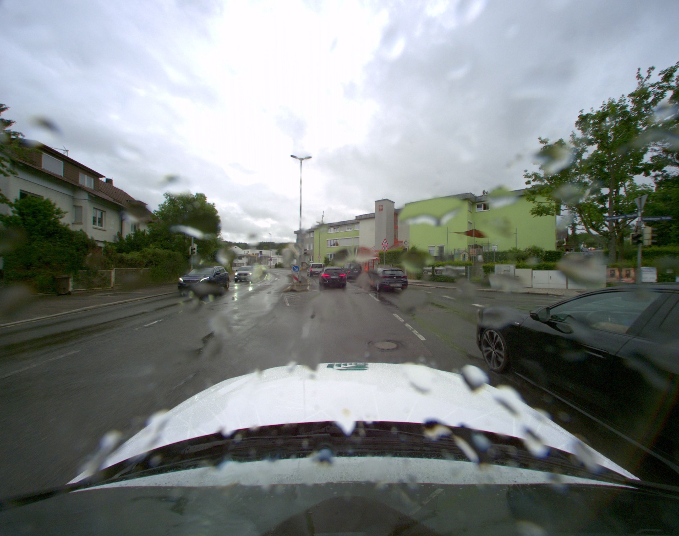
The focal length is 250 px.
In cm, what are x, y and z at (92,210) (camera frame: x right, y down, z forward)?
(-1955, -429, 1972)

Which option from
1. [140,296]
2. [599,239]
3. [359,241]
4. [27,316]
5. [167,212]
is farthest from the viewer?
[359,241]

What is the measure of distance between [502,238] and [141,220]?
4313 centimetres

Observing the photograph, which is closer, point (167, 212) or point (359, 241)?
point (167, 212)

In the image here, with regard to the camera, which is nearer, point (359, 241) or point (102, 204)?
point (102, 204)

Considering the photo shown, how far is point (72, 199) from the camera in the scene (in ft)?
61.9

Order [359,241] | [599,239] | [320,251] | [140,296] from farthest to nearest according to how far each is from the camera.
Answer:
[320,251]
[359,241]
[599,239]
[140,296]

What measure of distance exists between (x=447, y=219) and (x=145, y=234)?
3597cm

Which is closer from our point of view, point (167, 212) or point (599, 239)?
point (599, 239)

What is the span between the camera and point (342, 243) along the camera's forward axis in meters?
56.8

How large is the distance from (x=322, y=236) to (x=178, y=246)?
1532 inches

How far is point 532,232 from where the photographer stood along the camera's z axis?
32375mm

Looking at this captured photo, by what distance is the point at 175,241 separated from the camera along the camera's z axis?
73.6 ft

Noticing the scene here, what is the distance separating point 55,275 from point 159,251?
7526mm

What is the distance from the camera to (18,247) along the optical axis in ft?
37.1

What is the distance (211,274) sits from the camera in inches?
610

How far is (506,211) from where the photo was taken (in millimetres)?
34305

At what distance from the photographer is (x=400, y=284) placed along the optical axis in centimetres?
1425

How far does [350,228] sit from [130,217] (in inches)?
1519

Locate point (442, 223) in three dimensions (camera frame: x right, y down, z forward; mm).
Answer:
(14201, -6220, 36785)

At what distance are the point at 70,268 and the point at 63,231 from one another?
1.81 meters

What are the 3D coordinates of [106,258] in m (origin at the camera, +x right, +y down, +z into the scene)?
(-14.06, -0.47, 15.04)

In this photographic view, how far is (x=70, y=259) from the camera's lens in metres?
12.9
